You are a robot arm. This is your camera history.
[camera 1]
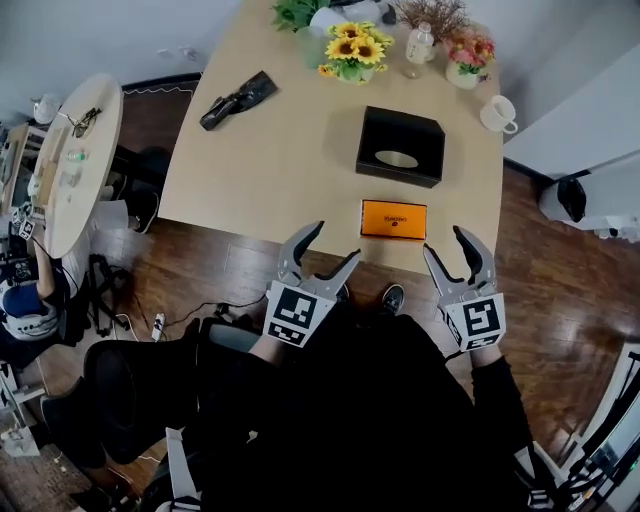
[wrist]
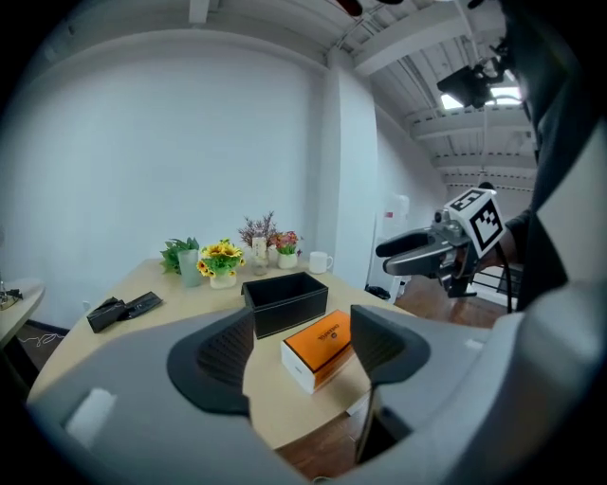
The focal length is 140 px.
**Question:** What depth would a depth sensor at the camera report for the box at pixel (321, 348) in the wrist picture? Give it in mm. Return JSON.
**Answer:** {"value_mm": 206}

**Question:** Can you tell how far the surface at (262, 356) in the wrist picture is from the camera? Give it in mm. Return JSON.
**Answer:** {"value_mm": 247}

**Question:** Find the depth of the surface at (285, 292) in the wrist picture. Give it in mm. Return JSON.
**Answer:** {"value_mm": 448}

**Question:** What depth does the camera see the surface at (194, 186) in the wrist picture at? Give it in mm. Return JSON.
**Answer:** {"value_mm": 783}

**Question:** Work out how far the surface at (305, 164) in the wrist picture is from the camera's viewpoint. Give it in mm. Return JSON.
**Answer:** {"value_mm": 1136}

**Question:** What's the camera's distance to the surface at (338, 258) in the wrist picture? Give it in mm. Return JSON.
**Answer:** {"value_mm": 1150}

